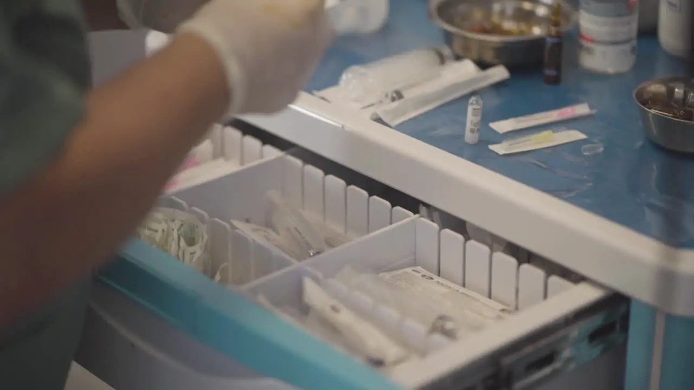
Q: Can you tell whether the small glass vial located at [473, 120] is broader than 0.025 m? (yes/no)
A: no
